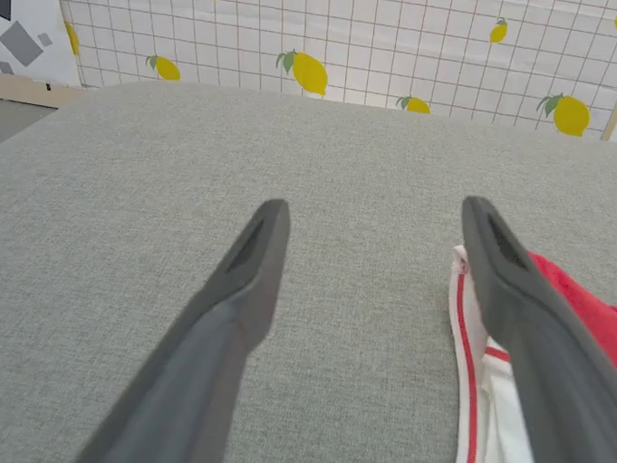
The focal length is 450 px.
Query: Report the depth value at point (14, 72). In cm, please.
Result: 114.9 cm
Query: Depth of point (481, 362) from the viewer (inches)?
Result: 8.8 in
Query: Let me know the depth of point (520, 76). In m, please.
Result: 0.863 m
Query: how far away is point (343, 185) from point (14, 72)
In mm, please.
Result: 1184 mm
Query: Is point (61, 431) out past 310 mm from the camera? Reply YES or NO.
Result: NO
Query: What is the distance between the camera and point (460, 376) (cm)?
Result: 21.8 cm
